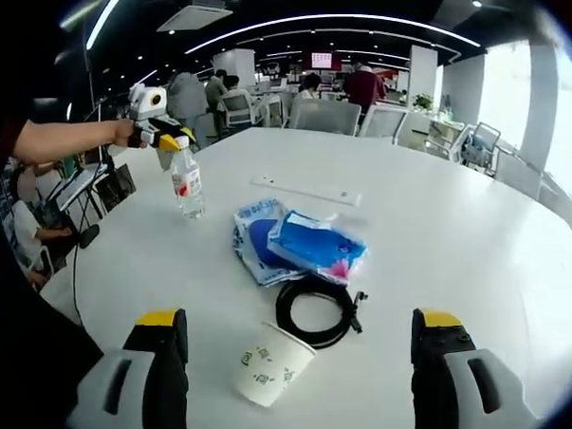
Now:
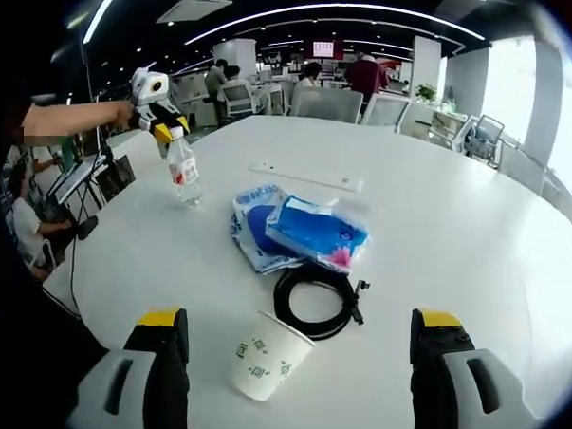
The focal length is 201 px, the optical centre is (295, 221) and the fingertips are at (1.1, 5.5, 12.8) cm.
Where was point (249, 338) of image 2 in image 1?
[254, 347]
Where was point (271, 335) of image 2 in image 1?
[274, 344]
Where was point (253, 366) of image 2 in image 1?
[258, 373]
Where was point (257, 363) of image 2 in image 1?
[261, 370]
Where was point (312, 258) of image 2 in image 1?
[312, 271]
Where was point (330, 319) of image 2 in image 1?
[330, 328]
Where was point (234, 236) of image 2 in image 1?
[237, 249]
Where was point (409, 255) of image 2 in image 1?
[406, 266]
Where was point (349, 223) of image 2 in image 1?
[348, 237]
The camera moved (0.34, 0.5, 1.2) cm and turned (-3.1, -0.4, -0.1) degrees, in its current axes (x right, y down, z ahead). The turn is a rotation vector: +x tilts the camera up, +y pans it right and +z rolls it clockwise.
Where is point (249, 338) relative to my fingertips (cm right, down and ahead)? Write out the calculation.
Same point in image 1: (254, 347)
Lens distortion: too large to triangulate
Depth ≈ 16.8 cm
Right of the camera ≈ -4.4 cm
Down from the camera ≈ 11.4 cm
Offset = (right, down, depth) - fingertips = (-4.4, 11.4, 16.8) - (1.1, 5.5, 12.8) = (-5.5, 5.9, 4.0) cm
Would the fingertips close on that exact spot? no
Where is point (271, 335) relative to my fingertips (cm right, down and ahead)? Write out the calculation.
Same point in image 1: (274, 344)
Lens distortion: too large to triangulate
Depth ≈ 16.4 cm
Right of the camera ≈ -2.2 cm
Down from the camera ≈ 10.5 cm
Offset = (right, down, depth) - fingertips = (-2.2, 10.5, 16.4) - (1.1, 5.5, 12.8) = (-3.3, 5.0, 3.6) cm
Would the fingertips close on that exact spot? no
